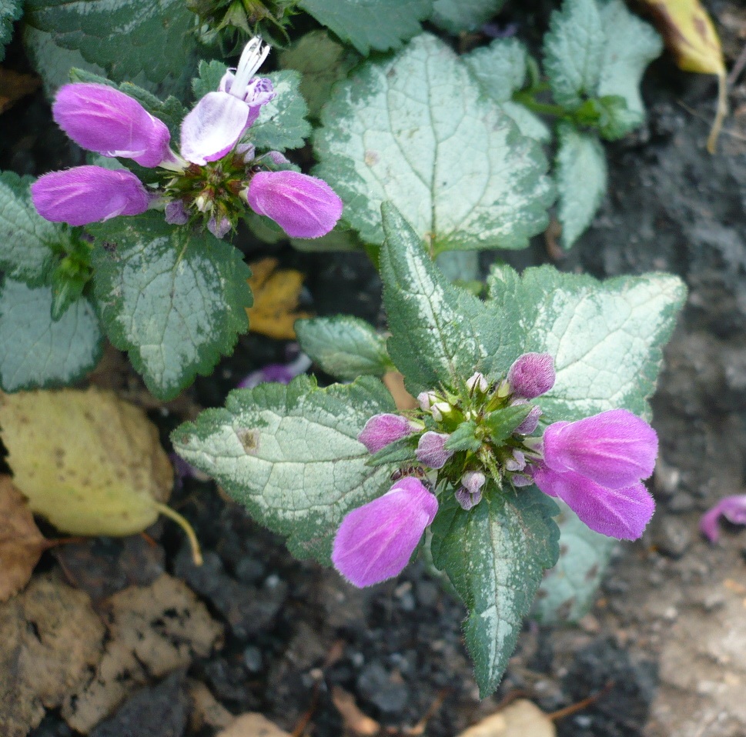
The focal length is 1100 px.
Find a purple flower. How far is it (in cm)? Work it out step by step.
Position in the image: (227, 109)
Edge pixels: (190, 160), (269, 48)
Apparent span = √((269 - 190)² + (160 - 48)²) = 137 px
Real span ≈ 1.5 cm
Distance = focal length × real span / apparent span = 1100 × 1.5 / 137 = 12.0 cm
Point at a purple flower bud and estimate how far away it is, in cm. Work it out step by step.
Position in the image: (600, 503)
Edge pixels: (533, 472), (648, 520)
Apparent span = √((648 - 533)² + (520 - 472)²) = 125 px
Real span ≈ 1.3 cm
Distance = focal length × real span / apparent span = 1100 × 1.3 / 125 = 11.4 cm
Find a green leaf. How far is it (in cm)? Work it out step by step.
Position in the image: (432, 155)
Edge pixels: (332, 90), (543, 226)
Apparent span = √((543 - 332)² + (226 - 90)²) = 251 px
Real span ≈ 3.5 cm
Distance = focal length × real span / apparent span = 1100 × 3.5 / 251 = 15.3 cm
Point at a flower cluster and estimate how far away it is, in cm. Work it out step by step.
Position in the image: (496, 459)
Edge pixels: (343, 519), (653, 431)
Apparent span = √((653 - 343)² + (519 - 431)²) = 322 px
Real span ≈ 3.5 cm
Distance = focal length × real span / apparent span = 1100 × 3.5 / 322 = 12.0 cm
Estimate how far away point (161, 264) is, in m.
0.138
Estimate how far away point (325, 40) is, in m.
0.156
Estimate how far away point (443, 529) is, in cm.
12.9
